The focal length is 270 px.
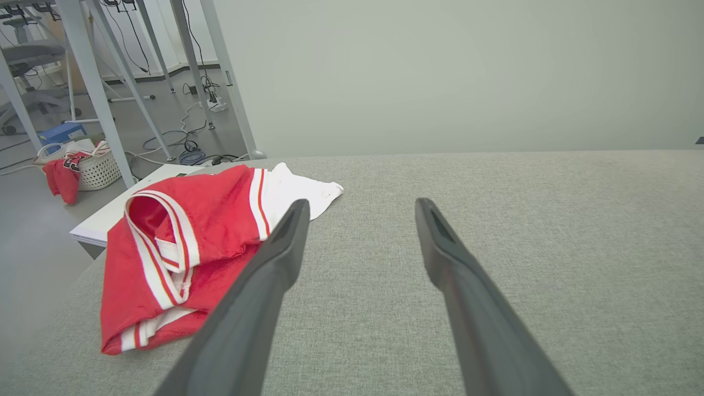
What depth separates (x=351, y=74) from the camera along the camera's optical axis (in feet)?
1.941

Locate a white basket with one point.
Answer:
(99,168)

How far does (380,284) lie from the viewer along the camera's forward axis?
0.809ft

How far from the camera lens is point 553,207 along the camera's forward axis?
310 mm

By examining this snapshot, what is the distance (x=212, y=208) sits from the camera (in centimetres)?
27.6

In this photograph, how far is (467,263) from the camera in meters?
0.073

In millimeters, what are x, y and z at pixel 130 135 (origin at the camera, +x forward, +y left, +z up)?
(1545, 1299, 320)

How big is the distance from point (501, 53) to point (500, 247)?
1.492 feet

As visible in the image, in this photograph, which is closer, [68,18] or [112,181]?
[68,18]

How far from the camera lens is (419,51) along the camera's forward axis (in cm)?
54.9

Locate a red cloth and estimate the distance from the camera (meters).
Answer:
(62, 179), 0.966 meters

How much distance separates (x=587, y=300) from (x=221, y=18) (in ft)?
2.398

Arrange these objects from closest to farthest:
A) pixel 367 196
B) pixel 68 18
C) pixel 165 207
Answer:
pixel 165 207
pixel 367 196
pixel 68 18

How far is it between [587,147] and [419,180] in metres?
0.556

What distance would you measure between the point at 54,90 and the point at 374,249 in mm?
2827

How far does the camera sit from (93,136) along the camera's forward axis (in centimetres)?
114.0

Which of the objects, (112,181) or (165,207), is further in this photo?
(112,181)

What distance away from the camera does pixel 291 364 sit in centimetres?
20.2

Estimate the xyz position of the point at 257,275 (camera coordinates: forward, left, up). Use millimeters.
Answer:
(71, 25, -23)
